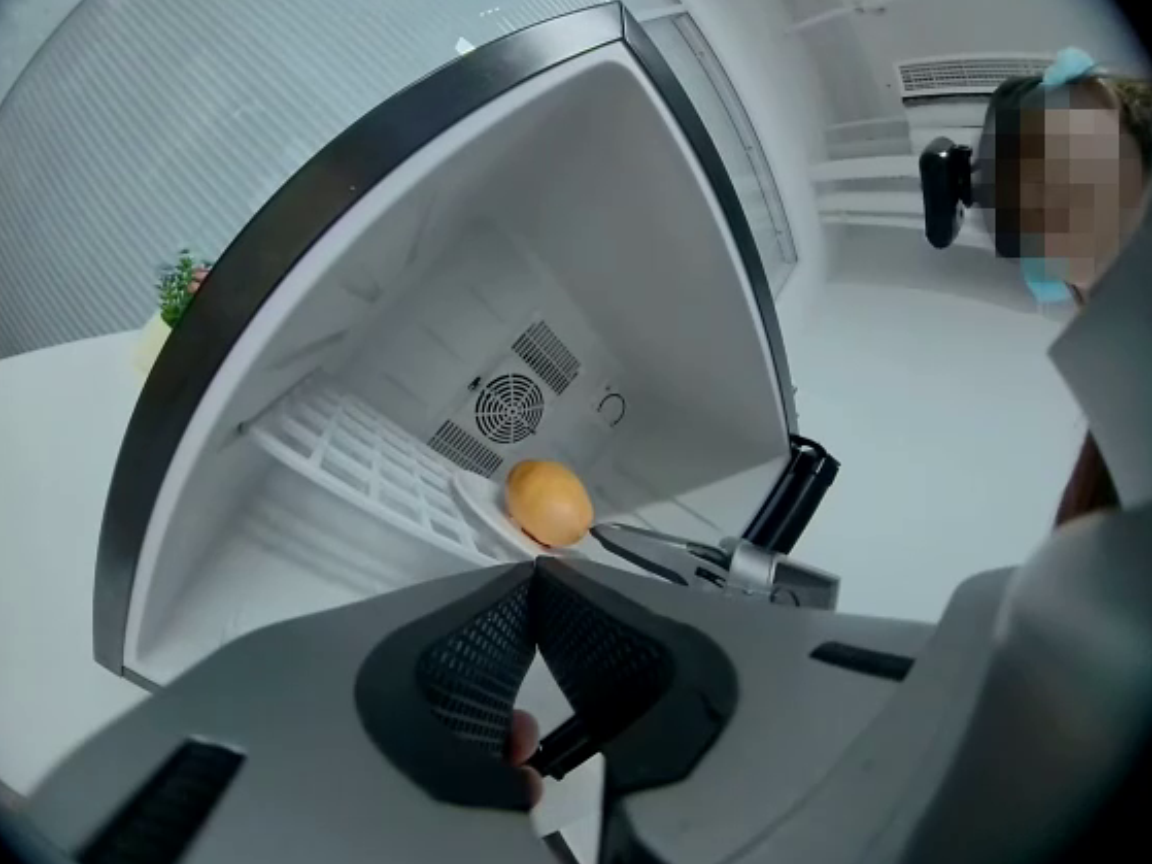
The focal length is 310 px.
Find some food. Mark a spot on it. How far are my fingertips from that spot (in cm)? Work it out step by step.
Where the fingertips would meet: at (567, 545), depth ≈ 11.0 cm
Food: at (549, 502), depth ≈ 24.7 cm
Forward = object depth - fingertip depth = 24.7 - 11.0 = 13.7 cm
Right of the fingertips ≈ -0.6 cm
Down from the fingertips ≈ 2.8 cm
Total distance = sqrt(forward^2 + right^2 + down^2) = sqrt(13.7^2 + (-0.6)^2 + 2.8^2) = 14.0 cm
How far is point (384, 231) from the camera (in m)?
0.098
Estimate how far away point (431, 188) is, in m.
0.100
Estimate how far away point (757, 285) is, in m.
0.169
